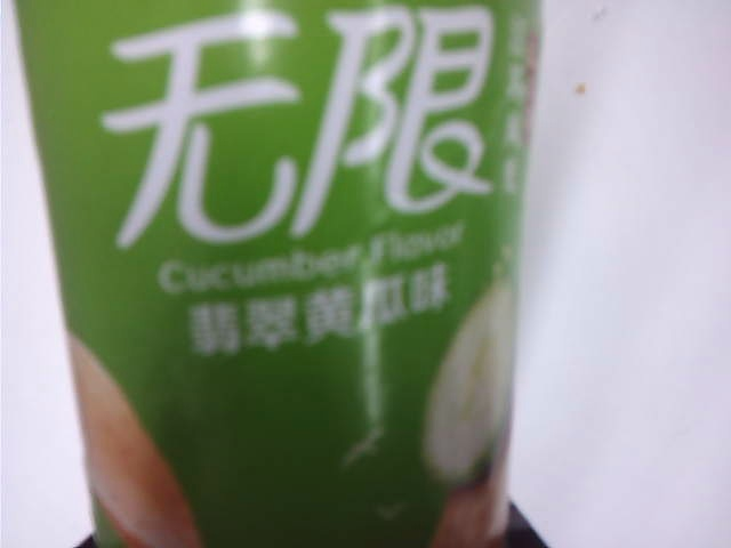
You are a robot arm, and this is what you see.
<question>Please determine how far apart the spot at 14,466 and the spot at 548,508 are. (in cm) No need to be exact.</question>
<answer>26 cm</answer>
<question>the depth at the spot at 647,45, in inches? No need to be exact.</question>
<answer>6 in</answer>
